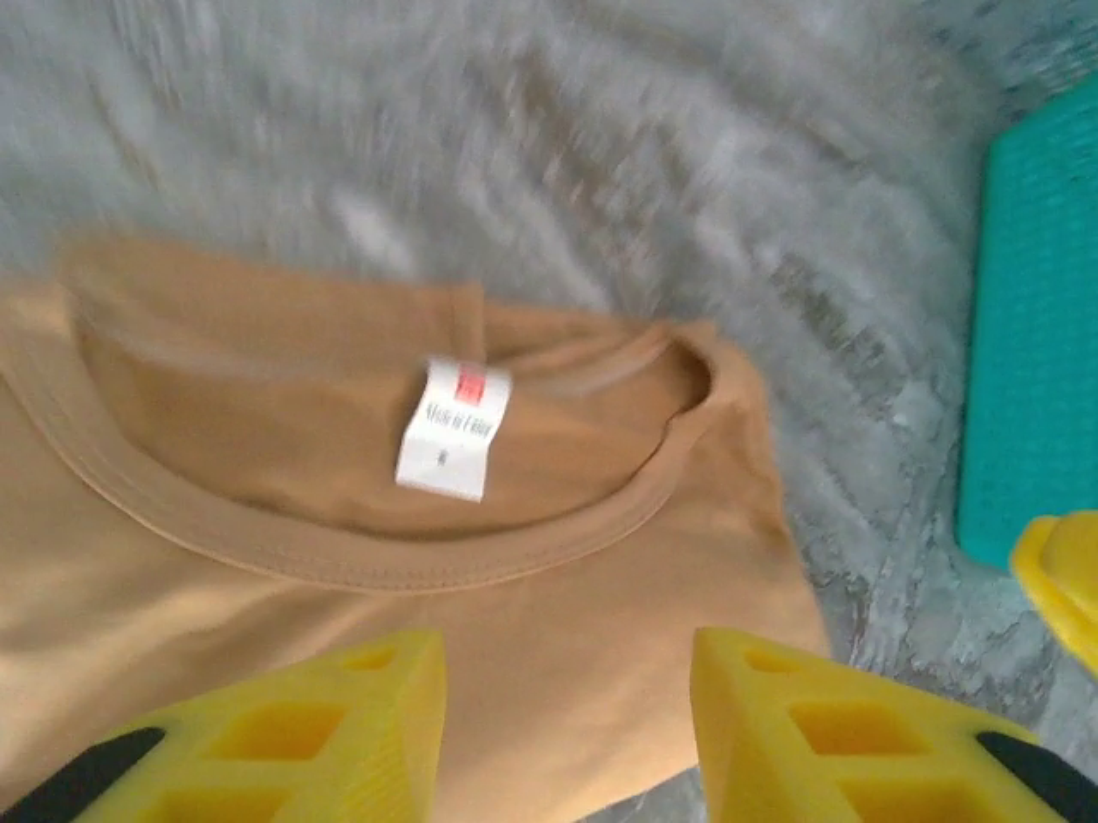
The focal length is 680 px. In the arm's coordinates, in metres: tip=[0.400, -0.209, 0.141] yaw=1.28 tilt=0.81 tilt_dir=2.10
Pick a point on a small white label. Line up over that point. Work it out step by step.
Small white label: at (453, 427)
Where the gripper would land: (364, 591)
Error right in the image ≈ 0.021 m
Error up in the image ≈ 0.040 m
Image right, in the arm's axes = (cos(yaw), sin(yaw)) = (cos(1.28), sin(1.28)) = (0.287, 0.958)
Image up, in the arm's axes = (-sin(yaw), cos(yaw)) = (-0.958, 0.287)
Move = error right · image right + error up · image up = 0.021 · (0.287, 0.958) + 0.040 · (-0.958, 0.287) = (-0.032, 0.032) m
New position = tip + move = (0.400, -0.209) + (-0.032, 0.032) = (0.368, -0.177) m
Length of the move = √((-0.032)² + 0.032²) = 0.045 m
Lined up before moving (within 0.02 m)? 0.045 ≥ 0.02, so no
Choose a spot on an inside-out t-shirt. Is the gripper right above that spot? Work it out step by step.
Inside-out t-shirt: at (258, 566)
Where the gripper would land: (364, 591)
Error right in the image ≈ -0.023 m
Error up in the image ≈ 0.007 m
Image right, in the arm's axes = (cos(yaw), sin(yaw)) = (cos(1.28), sin(1.28)) = (0.287, 0.958)
Image up, in the arm's axes = (-sin(yaw), cos(yaw)) = (-0.958, 0.287)
Move = error right · image right + error up · image up = -0.023 · (0.287, 0.958) + 0.007 · (-0.958, 0.287) = (-0.013, -0.020) m
New position = tip + move = (0.400, -0.209) + (-0.013, -0.020) = (0.387, -0.229) m
Length of the move = √((-0.013)² + (-0.020)²) = 0.024 m
Lined up (within 0.02 m)? 0.024 ≥ 0.02, so no
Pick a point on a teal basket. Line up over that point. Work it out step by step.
Teal basket: at (1038, 343)
Where the gripper would land: (364, 591)
Error right in the image ≈ 0.363 m
Error up in the image ≈ 0.101 m
Image right, in the arm's axes = (cos(yaw), sin(yaw)) = (cos(1.28), sin(1.28)) = (0.287, 0.958)
Image up, in the arm's axes = (-sin(yaw), cos(yaw)) = (-0.958, 0.287)
Move = error right · image right + error up · image up = 0.363 · (0.287, 0.958) + 0.101 · (-0.958, 0.287) = (0.007, 0.377) m
New position = tip + move = (0.400, -0.209) + (0.007, 0.377) = (0.407, 0.168) m
Length of the move = √(0.007² + 0.377²) = 0.377 m
Lined up before moving (within 0.02 m)? 0.377 ≥ 0.02, so no
